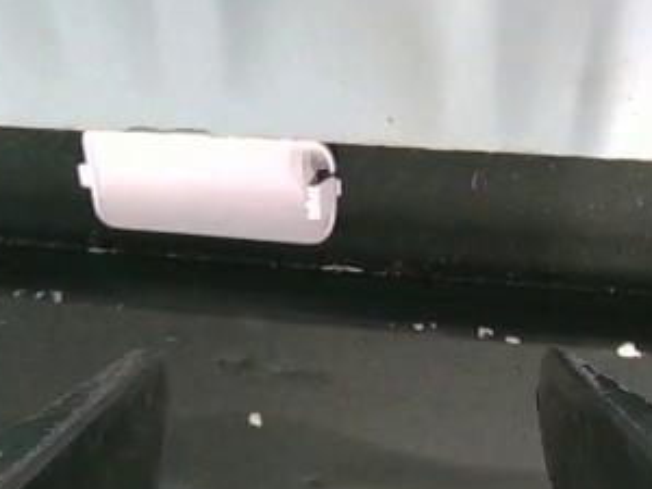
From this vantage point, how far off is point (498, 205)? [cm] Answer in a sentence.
The z-distance from the camera to point (498, 205) is 19.0 centimeters.
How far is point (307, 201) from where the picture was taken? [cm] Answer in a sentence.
Point (307, 201) sits 19.3 centimeters from the camera.
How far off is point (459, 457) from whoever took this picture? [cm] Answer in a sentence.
Along the camera's viewing axis, point (459, 457) is 20.0 centimeters out.
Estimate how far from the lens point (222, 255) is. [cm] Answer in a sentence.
In this image, the depth of point (222, 255) is roughly 21.0 centimeters.
